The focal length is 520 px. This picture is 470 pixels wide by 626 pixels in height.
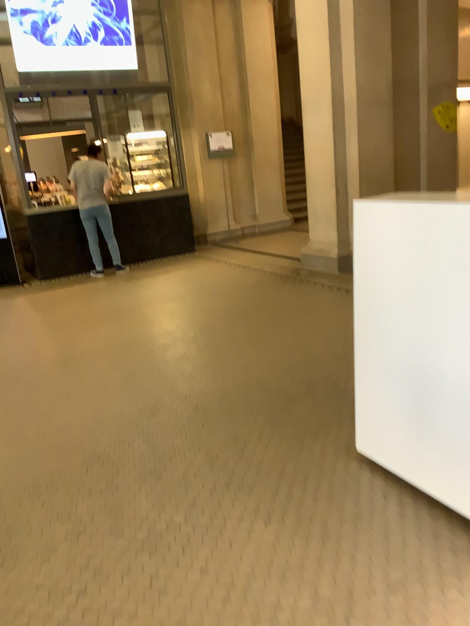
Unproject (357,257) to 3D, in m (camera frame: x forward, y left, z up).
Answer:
(1.99, -0.46, 0.21)

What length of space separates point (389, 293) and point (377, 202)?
33 cm

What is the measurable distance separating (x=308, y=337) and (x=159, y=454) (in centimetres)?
177

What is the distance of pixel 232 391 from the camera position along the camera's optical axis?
3223mm

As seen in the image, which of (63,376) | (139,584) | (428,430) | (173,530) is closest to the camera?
(139,584)

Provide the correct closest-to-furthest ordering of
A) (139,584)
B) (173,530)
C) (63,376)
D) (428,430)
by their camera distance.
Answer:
1. (139,584)
2. (428,430)
3. (173,530)
4. (63,376)

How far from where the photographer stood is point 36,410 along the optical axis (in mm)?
3232

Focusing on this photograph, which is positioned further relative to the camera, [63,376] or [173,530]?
[63,376]

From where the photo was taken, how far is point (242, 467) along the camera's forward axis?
242 centimetres

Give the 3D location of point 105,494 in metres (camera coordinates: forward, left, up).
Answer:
(2.33, 0.58, -0.82)

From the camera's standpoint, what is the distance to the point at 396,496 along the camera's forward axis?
2.10 metres

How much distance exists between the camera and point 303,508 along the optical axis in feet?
6.88

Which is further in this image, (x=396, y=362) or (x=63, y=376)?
(x=63, y=376)

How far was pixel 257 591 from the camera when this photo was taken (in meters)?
1.73

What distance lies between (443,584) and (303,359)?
2.01 m

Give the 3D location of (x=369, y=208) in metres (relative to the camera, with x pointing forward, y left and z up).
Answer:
(1.86, -0.48, 0.37)

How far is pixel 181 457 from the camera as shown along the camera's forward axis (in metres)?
2.55

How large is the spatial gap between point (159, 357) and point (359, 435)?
1963 mm

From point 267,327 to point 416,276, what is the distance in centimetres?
258

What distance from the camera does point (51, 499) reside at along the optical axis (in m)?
2.34

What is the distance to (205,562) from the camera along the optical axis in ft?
6.14

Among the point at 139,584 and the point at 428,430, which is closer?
the point at 139,584

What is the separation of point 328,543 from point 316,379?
146 centimetres
